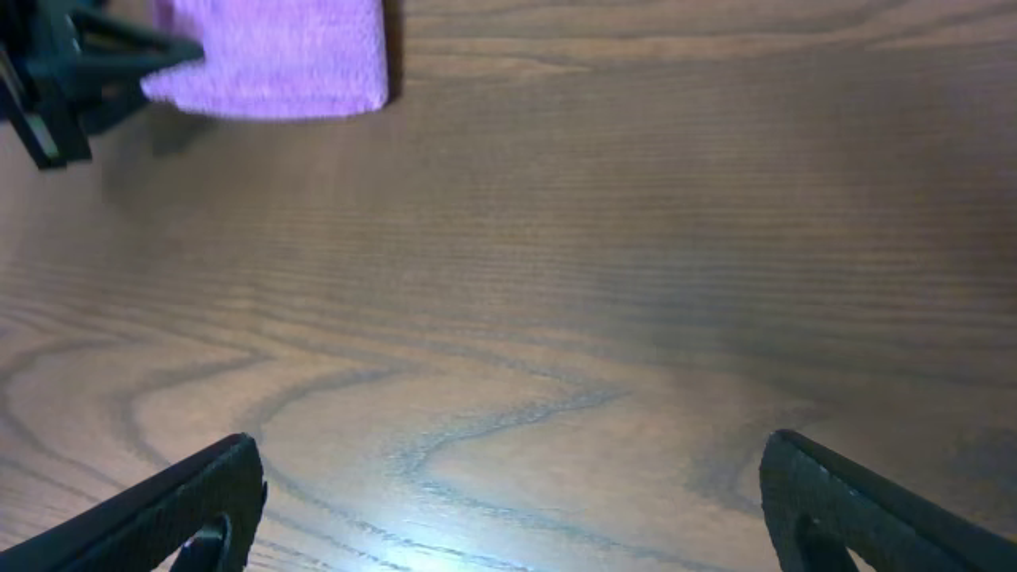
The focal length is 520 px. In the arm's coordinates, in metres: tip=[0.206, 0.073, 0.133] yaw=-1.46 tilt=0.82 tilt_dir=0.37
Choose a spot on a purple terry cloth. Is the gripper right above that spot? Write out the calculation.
Purple terry cloth: pixel (291, 65)
Where the gripper would land: (593, 474)
Offset right in the picture ≈ -0.164 m
Offset up in the picture ≈ 0.229 m
Picture right, in the arm's axes = (cos(yaw), sin(yaw)) = (cos(-1.46), sin(-1.46)) = (0.111, -0.994)
Picture up, in the arm's axes = (-sin(yaw), cos(yaw)) = (0.994, 0.111)
Move = offset right · picture right + offset up · picture up = -0.164 · (0.111, -0.994) + 0.229 · (0.994, 0.111) = (0.209, 0.188) m
New position = tip + move = (0.206, 0.073) + (0.209, 0.188) = (0.415, 0.261) m
Length of the move = √(0.209² + 0.188²) = 0.281 m
Lined up (within 0.02 m)? 0.281 ≥ 0.02, so no
